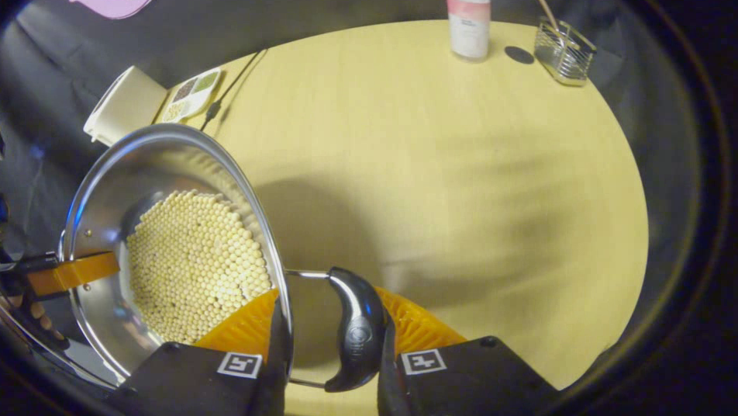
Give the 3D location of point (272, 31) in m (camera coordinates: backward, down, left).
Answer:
(-0.314, -0.360, 0.158)

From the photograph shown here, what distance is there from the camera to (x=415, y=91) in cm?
23.3

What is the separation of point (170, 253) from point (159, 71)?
51.1 cm

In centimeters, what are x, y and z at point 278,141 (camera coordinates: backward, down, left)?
(-24.1, -7.9, 9.4)

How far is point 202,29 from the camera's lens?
0.866 feet

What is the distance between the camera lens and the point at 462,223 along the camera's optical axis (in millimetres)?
186

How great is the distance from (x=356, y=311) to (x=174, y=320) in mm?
188

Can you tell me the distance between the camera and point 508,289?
163 mm

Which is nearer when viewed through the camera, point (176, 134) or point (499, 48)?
point (176, 134)

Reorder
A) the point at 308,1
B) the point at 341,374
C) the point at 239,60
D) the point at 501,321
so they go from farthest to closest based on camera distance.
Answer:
the point at 239,60 → the point at 308,1 → the point at 501,321 → the point at 341,374

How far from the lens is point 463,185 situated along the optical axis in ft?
0.640

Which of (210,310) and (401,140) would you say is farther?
(401,140)

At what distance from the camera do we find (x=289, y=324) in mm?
99

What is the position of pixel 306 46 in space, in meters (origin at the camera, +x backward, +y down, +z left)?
(-0.295, -0.277, 0.084)

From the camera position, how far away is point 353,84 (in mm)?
249

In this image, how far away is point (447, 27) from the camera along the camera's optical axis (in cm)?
26.3

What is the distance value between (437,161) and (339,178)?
8.7cm

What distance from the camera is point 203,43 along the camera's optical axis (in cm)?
30.0

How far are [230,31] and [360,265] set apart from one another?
1.612 ft

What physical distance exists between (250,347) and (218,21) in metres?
0.522

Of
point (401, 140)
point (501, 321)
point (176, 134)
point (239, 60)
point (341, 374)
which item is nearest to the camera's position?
point (341, 374)

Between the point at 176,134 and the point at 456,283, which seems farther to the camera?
the point at 456,283

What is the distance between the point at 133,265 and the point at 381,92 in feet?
1.125
